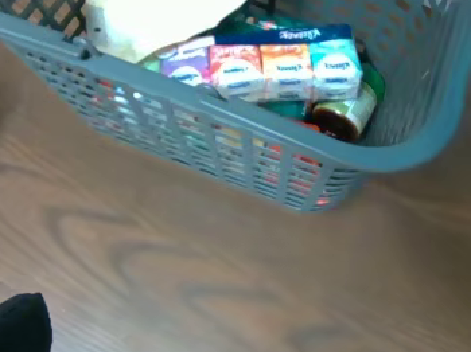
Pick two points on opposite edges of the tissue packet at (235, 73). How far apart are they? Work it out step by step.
Actual size: about 5.5 cm
Edge pixels: (211, 73), (263, 73)
Apparent size = 263 - 211 = 52 px
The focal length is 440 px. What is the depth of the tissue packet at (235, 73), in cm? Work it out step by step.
Distance = focal length * actual size / apparent size = 440 * 5.5 / 52 = 46.5 cm
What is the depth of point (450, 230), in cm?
57.8
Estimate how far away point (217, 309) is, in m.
0.516
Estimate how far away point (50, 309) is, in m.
0.501
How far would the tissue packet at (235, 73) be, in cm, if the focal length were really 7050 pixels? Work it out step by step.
Distance = focal length * actual size / apparent size = 7050 * 5.5 / 52 = 745.7 cm
